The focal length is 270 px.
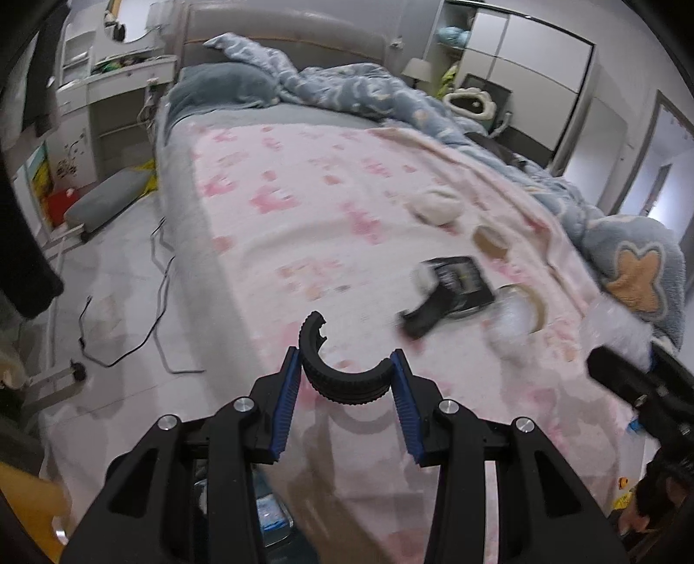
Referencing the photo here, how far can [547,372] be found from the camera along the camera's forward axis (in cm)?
18.4

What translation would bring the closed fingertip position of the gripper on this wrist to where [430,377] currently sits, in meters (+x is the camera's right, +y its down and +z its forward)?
(0.058, 0.026, 0.036)

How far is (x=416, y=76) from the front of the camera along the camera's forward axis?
68.37 inches

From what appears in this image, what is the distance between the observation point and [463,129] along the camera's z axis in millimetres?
826

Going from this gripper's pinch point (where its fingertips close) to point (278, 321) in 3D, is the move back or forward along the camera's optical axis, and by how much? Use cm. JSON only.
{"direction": "forward", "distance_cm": 5.6}

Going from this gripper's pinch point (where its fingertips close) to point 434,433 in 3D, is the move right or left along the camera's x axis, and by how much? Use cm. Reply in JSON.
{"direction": "right", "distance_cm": 2.7}

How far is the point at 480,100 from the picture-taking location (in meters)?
1.411

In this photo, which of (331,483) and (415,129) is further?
(415,129)

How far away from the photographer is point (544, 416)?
14.7 centimetres

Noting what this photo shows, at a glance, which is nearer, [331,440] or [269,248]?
[331,440]

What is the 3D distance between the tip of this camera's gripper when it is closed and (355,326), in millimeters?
58

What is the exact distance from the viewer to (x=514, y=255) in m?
0.306

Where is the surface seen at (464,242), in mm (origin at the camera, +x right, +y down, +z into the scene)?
(151, -57, 309)

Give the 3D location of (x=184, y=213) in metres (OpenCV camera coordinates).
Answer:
(-0.231, -0.107, 0.324)

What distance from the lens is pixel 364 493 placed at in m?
0.117

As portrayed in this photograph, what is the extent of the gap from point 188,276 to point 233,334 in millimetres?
146

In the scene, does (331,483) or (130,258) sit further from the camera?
(130,258)

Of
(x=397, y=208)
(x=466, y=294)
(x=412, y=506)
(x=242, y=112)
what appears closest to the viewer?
(x=412, y=506)

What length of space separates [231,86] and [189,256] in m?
0.767

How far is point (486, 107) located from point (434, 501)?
214.9 centimetres

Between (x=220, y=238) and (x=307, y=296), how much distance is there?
11.4 cm

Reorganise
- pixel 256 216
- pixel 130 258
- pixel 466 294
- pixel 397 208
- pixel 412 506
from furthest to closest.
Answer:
pixel 130 258, pixel 397 208, pixel 256 216, pixel 466 294, pixel 412 506

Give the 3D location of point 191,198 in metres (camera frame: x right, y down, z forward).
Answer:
(-0.212, -0.123, 0.311)

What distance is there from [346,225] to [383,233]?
4.0 cm

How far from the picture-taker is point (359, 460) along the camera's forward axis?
130 millimetres

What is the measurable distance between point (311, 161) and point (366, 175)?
0.090m

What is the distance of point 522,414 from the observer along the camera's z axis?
14.9 cm
